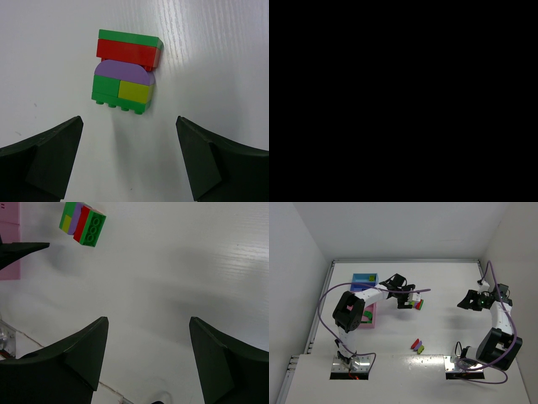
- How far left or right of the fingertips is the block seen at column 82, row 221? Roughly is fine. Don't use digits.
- Left by one hundred nineteen millimetres.
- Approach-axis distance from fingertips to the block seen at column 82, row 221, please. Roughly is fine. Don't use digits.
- Two hundred thirty-two millimetres.
